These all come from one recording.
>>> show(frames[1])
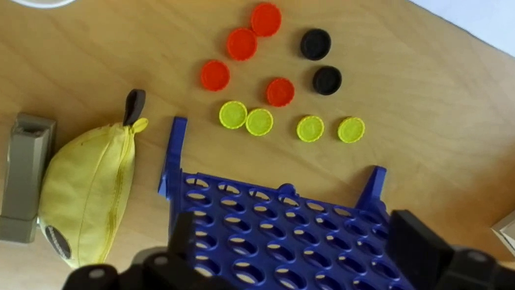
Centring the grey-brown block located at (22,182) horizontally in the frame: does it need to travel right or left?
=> Right
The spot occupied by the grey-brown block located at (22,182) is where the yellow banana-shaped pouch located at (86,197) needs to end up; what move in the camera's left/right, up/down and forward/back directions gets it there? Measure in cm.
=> Left by 6.4 cm, up by 1.7 cm and back by 1.1 cm
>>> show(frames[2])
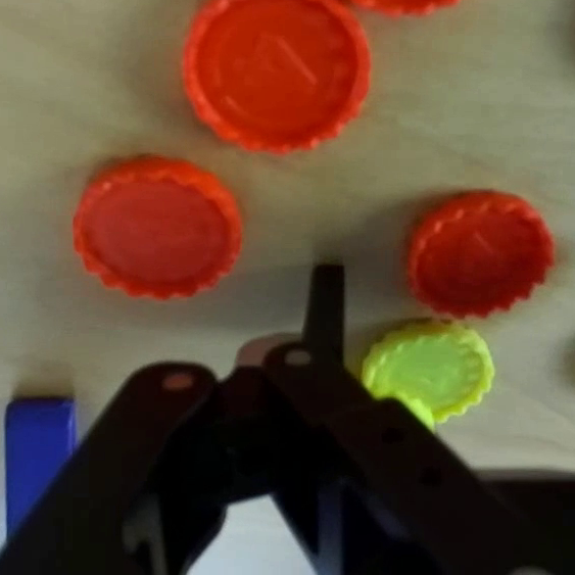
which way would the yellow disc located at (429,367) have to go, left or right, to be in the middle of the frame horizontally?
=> Left
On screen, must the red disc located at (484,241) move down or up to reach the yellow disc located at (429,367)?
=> Down
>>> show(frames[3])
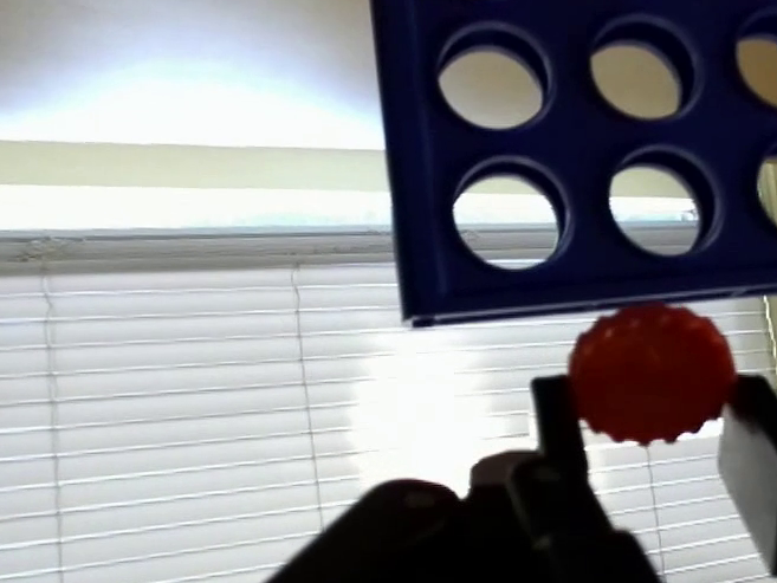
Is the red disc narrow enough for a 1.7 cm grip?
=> No
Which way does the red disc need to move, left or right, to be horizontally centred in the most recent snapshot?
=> Left
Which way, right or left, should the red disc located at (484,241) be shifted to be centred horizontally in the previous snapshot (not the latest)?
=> Left
